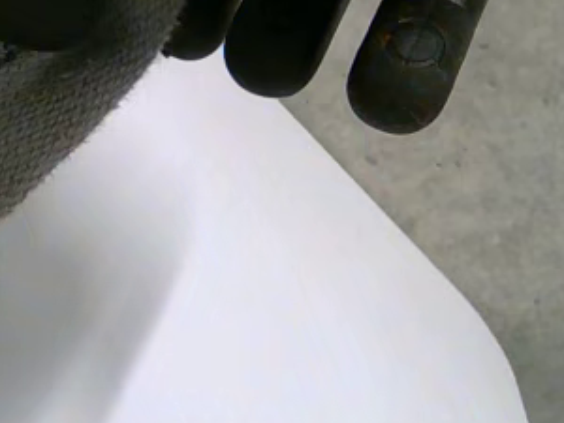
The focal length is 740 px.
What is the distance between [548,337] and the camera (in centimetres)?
56.7

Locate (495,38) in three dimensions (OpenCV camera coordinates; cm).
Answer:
(13.6, -11.2, 49.2)

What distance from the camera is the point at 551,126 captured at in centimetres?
51.0

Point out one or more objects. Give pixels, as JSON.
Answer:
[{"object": "table", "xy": [192, 382]}]

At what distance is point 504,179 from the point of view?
52.7 centimetres

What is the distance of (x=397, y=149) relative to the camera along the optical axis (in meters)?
0.528

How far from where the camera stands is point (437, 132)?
0.520 metres

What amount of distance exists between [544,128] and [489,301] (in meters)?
0.130

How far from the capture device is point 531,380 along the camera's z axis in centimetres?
58.1

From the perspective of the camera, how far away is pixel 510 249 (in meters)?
0.545

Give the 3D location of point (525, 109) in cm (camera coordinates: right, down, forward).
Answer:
(15.7, -6.8, 50.7)

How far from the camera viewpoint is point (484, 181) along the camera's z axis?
20.81 inches
